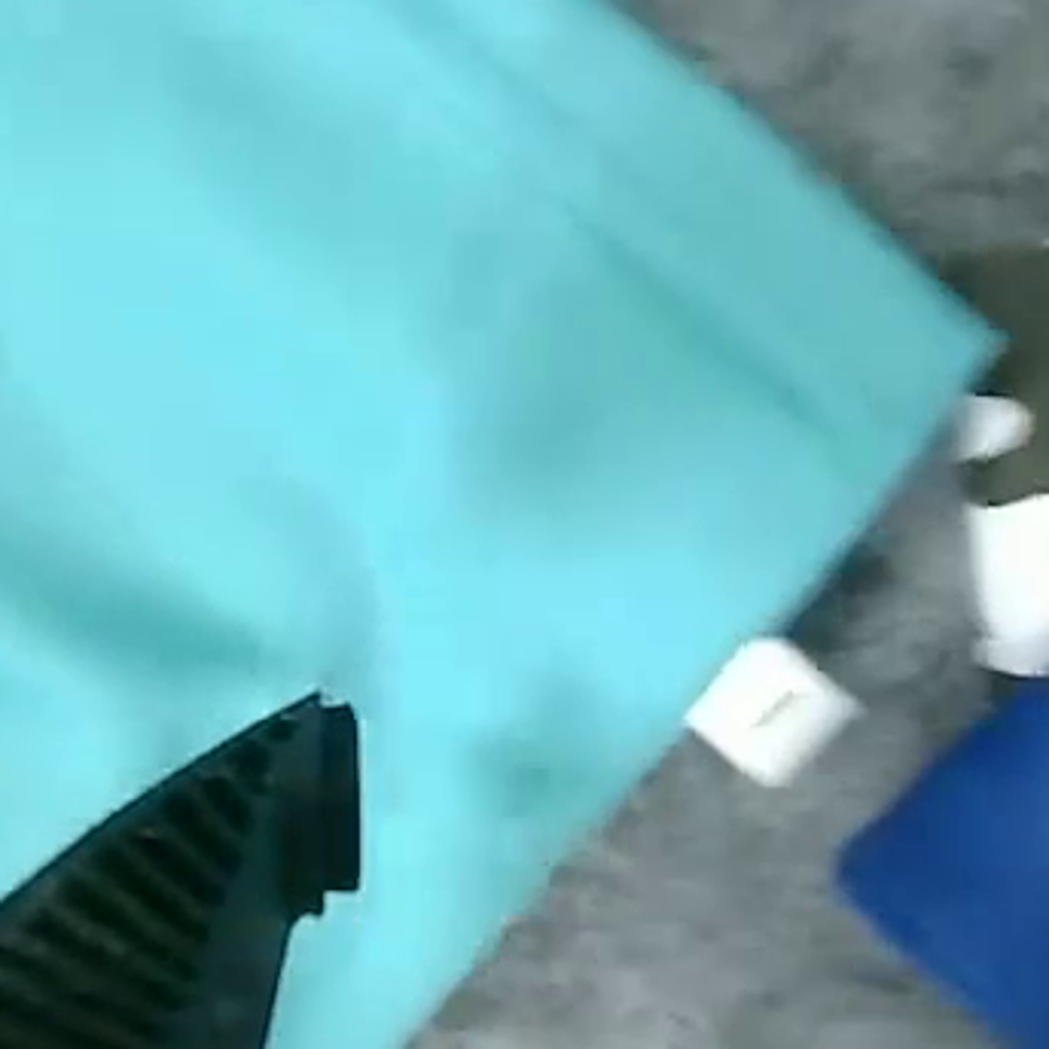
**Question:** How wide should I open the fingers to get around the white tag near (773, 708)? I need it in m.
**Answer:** 0.016 m

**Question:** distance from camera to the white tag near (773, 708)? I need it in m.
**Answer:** 0.170 m

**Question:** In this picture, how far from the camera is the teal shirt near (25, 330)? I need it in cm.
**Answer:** 16.1 cm

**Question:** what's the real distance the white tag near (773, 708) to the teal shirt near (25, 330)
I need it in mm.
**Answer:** 100 mm

